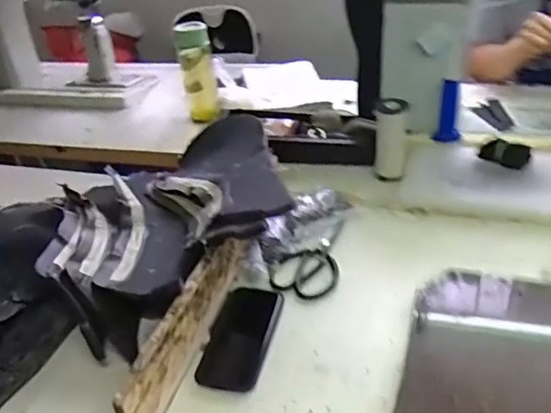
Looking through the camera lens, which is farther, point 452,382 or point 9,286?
point 9,286

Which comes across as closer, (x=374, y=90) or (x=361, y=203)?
(x=361, y=203)

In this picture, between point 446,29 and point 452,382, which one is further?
point 446,29

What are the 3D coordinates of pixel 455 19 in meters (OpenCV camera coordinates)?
(0.354, -0.369, 1.070)

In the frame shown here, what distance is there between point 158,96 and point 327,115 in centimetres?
57.0

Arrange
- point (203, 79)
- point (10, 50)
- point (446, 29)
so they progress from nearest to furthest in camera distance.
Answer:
point (446, 29), point (203, 79), point (10, 50)

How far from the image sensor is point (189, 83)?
4.088ft

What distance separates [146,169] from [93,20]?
2.330 feet

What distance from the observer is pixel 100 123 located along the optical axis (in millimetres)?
1526

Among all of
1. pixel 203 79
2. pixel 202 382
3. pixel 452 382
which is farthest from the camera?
pixel 203 79

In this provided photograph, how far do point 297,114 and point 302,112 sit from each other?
1.1 centimetres

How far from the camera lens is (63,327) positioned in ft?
2.554

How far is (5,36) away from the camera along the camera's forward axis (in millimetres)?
1608

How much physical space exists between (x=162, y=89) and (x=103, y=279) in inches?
34.06

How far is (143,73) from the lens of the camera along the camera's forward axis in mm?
1664

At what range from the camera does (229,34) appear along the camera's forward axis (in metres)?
2.247

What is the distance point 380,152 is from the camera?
1012mm

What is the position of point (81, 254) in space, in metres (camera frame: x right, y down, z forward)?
(-0.283, 0.070, 0.797)

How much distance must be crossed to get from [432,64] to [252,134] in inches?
15.06

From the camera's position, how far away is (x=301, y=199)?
0.947 metres

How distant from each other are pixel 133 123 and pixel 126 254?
732 millimetres

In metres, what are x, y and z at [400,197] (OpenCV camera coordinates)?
(0.223, -0.015, 0.972)

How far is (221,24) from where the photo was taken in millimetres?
2232
